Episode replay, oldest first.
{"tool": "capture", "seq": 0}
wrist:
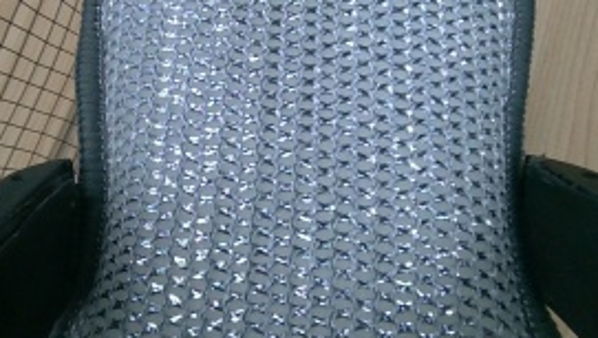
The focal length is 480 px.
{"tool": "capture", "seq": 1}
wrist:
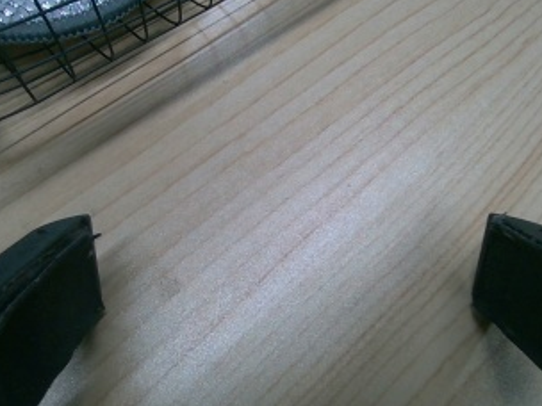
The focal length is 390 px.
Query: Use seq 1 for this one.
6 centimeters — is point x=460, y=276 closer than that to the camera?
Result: No.
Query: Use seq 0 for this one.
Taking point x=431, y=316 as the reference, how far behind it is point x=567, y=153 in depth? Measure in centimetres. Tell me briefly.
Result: Roughly 14.4 centimeters.
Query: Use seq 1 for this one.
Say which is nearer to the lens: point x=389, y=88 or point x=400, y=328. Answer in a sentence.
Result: Point x=400, y=328 is closest.
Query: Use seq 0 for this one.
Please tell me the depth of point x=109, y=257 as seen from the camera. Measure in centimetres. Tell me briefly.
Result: 7.8 centimeters.
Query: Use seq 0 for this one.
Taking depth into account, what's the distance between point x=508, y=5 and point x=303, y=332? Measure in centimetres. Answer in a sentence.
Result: My estimate is 6.9 centimeters.
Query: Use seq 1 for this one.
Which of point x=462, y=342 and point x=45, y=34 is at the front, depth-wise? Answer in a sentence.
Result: The closer one is point x=462, y=342.
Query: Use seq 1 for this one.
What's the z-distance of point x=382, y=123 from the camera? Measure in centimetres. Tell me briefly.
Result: Depth: 12.6 centimeters.
